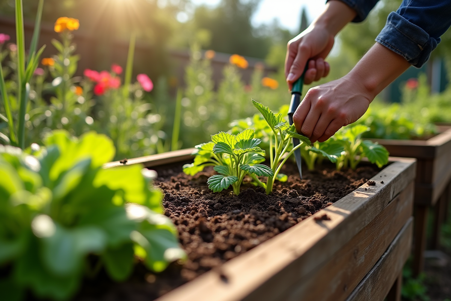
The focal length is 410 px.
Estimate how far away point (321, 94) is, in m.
0.60
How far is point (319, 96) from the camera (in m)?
0.60
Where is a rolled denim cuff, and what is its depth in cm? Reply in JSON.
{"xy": [407, 40], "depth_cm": 62.0}
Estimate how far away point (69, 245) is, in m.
0.34
